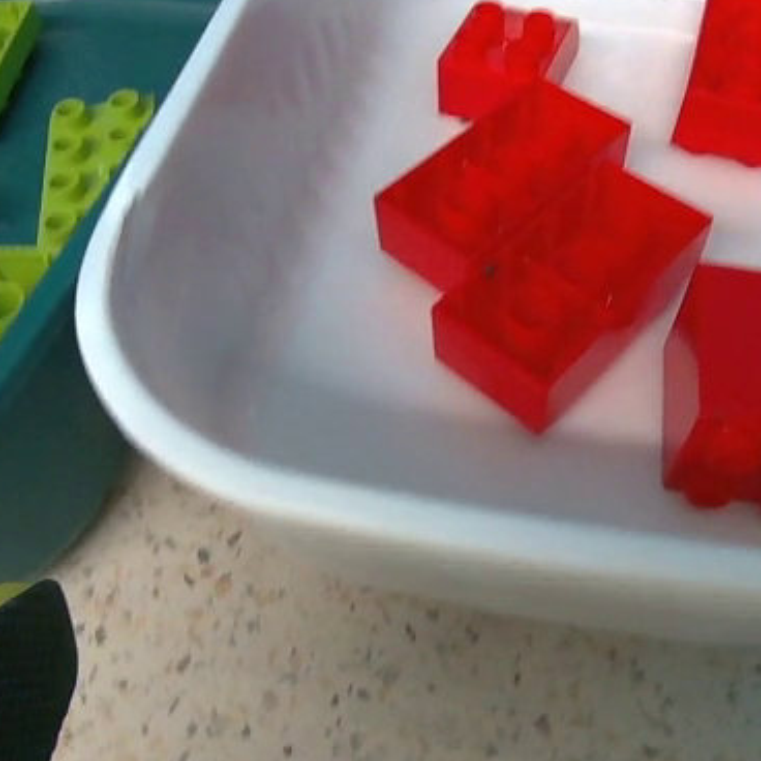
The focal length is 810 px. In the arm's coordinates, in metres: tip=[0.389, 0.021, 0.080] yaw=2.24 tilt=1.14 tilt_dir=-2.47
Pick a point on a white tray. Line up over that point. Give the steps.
White tray: pixel (470, 534)
Spot straight below the gripper: (470, 756)
Error right in the picture ≈ 0.001 m
Error up in the picture ≈ 0.012 m
Picture right, in the arm's axes = (cos(yaw), sin(yaw)) = (cos(2.24), sin(2.24)) = (-0.620, 0.784)
Picture up, in the arm's axes = (-sin(yaw), cos(yaw)) = (-0.784, -0.620)
Move = error right * picture right + error up * picture up = 0.001 * (-0.620, 0.784) + 0.012 * (-0.784, -0.620) = (-0.010, -0.007) m
New position = tip + move = (0.389, 0.021) + (-0.010, -0.007) = (0.379, 0.014) m
Distance to move = sqrt((-0.010)^2 + (-0.007)^2) = 0.012 m
Already lined up (within 0.02 m)? 0.012 < 0.02, so yes
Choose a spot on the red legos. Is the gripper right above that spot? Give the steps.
Red legos: pixel (586, 257)
Spot straight below the gripper: (470, 756)
Error right in the picture ≈ 0.028 m
Error up in the picture ≈ 0.097 m
Picture right, in the arm's axes = (cos(yaw), sin(yaw)) = (cos(2.24), sin(2.24)) = (-0.620, 0.784)
Picture up, in the arm's axes = (-sin(yaw), cos(yaw)) = (-0.784, -0.620)
Move = error right * picture right + error up * picture up = 0.028 * (-0.620, 0.784) + 0.097 * (-0.784, -0.620) = (-0.093, -0.038) m
New position = tip + move = (0.389, 0.021) + (-0.093, -0.038) = (0.296, -0.017) m
Distance to move = sqrt((-0.093)^2 + (-0.038)^2) = 0.100 m
Lined up (within 0.02 m)? 0.100 >= 0.02, so no
